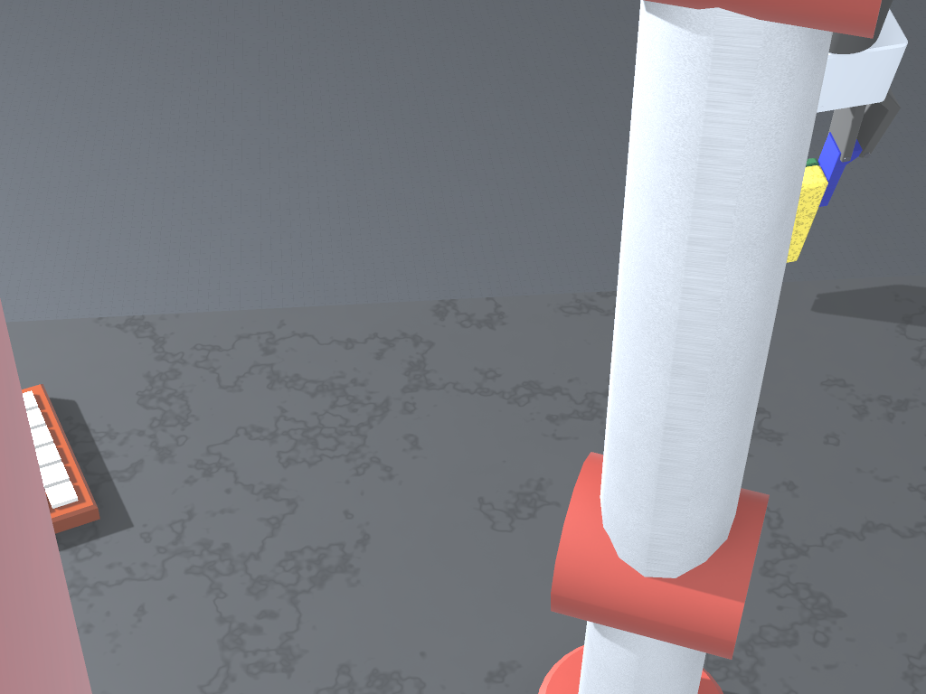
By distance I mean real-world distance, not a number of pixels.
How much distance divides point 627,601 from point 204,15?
8.717ft

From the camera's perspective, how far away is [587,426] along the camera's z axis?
0.982m

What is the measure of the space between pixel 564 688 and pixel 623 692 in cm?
7.0

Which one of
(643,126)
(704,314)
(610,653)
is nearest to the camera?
(643,126)

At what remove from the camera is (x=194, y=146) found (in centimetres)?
269.5

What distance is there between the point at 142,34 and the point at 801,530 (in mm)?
2419

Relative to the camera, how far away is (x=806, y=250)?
2485 millimetres

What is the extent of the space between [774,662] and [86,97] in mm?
2295

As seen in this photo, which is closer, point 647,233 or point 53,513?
point 647,233

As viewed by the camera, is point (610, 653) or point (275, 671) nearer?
point (610, 653)

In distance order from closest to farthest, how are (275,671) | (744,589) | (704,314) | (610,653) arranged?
(704,314)
(744,589)
(610,653)
(275,671)

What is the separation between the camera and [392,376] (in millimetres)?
1018

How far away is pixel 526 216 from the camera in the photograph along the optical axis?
254.5cm

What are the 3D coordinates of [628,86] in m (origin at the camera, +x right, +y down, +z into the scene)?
(0.333, -0.527, 2.907)

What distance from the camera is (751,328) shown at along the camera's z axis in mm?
530

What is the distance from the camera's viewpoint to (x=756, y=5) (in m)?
0.416

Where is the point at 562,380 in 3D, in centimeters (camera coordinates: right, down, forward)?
(7.0, 2.4, 101.8)

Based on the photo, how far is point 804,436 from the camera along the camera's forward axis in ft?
3.216

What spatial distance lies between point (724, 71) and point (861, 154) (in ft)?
1.900

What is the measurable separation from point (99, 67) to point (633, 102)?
2.600 meters

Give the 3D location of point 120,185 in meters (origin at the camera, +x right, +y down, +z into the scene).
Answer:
(-0.616, -0.290, 2.590)

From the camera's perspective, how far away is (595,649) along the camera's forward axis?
70.9 centimetres

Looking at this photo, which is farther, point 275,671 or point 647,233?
point 275,671
